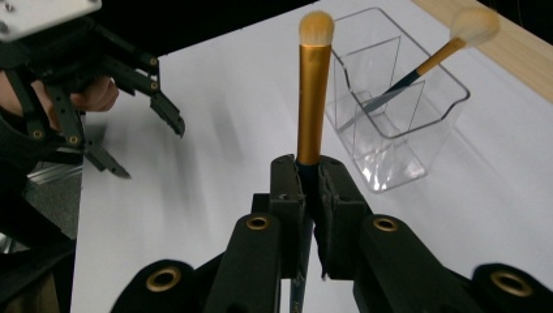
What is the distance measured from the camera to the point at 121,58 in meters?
0.242

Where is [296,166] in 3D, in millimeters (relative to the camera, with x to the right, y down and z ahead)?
(7, 3, 97)

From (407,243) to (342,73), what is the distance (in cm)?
18.7

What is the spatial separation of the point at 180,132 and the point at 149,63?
0.065m

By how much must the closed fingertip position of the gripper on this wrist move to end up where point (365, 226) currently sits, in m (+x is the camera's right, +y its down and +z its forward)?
(0.013, 0.009, -0.043)

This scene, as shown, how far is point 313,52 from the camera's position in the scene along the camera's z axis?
0.072 m

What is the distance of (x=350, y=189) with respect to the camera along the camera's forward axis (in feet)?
0.261

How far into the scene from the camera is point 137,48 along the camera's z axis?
23.9 cm

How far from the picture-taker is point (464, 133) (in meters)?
0.283

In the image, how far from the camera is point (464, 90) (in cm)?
18.6

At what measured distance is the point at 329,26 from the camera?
0.232 feet

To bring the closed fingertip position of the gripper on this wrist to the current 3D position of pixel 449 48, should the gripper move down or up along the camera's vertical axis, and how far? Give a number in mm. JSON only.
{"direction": "up", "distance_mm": 81}

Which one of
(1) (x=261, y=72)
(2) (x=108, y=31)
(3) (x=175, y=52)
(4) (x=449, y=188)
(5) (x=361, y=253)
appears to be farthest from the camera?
(3) (x=175, y=52)

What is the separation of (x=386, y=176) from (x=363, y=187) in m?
0.033

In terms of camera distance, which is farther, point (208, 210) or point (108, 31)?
point (208, 210)

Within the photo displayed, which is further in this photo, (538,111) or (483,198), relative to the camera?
(538,111)

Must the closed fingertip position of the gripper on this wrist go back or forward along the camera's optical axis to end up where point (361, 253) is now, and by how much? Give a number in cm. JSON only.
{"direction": "back", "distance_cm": 3.9}

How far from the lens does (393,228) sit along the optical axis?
68 millimetres

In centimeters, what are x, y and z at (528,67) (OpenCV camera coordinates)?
(30.9, -11.0, 34.3)

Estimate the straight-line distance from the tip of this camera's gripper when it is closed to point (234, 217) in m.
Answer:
0.178

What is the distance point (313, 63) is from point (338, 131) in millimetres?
233

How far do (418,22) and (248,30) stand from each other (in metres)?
0.248

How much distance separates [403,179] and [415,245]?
213 millimetres

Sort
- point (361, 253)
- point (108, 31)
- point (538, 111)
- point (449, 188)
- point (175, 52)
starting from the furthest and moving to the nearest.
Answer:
point (175, 52), point (538, 111), point (449, 188), point (108, 31), point (361, 253)

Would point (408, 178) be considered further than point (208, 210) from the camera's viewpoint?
No

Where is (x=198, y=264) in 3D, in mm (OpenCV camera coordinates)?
(-69, 97, 256)

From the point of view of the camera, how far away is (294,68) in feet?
1.248
